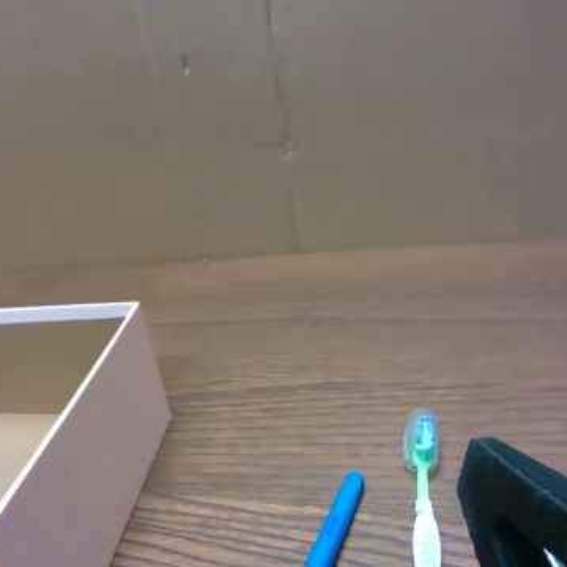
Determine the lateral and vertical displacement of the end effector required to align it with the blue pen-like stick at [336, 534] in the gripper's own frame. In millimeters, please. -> The gripper should go 66 mm to the right and 163 mm down.
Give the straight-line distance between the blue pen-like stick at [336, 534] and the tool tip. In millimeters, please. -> 211 mm from the fingertips.
